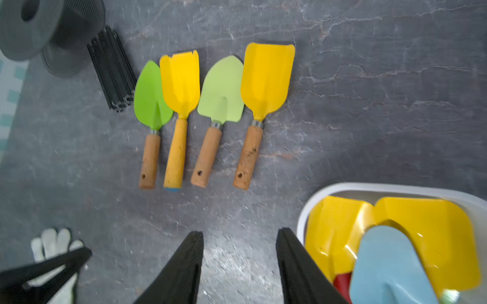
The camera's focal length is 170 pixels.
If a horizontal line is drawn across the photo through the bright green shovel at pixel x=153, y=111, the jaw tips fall below it.
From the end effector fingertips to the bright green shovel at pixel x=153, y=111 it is 10.9 inches.
